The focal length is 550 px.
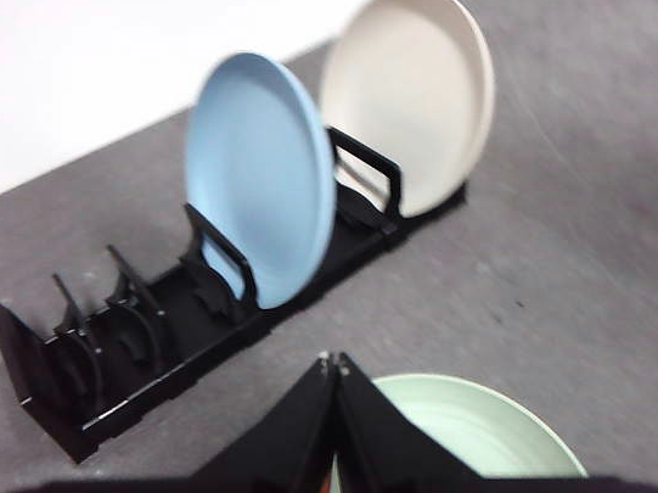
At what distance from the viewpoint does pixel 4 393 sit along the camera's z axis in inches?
17.86

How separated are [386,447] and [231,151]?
0.435 meters

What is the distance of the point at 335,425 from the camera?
0.111 m

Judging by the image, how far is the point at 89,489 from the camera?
55 mm

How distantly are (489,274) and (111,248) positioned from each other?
12.44 inches

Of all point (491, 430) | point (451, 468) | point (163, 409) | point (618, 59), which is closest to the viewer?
point (451, 468)

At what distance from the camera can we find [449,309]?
450 mm

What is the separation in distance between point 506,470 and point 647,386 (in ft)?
0.395

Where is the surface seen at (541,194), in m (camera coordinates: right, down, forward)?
(0.206, -0.051, 0.535)

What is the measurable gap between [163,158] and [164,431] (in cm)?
37.7

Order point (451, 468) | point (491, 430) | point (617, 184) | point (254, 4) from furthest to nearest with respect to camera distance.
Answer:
point (254, 4)
point (617, 184)
point (491, 430)
point (451, 468)

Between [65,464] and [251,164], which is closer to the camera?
[65,464]

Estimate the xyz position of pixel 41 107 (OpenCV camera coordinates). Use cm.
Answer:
(-33.6, -16.2, 65.8)

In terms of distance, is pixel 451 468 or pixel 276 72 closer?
pixel 451 468

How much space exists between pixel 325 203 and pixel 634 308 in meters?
0.252

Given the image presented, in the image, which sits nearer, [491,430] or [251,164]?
[491,430]

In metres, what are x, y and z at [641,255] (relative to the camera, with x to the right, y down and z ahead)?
(0.260, 0.007, 0.460)

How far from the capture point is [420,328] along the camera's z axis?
1.446 ft

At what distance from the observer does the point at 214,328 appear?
1.502 feet

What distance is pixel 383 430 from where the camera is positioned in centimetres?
9.1

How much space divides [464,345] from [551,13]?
1.983 feet

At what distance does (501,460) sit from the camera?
13.60 inches

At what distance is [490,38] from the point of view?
78.0 centimetres
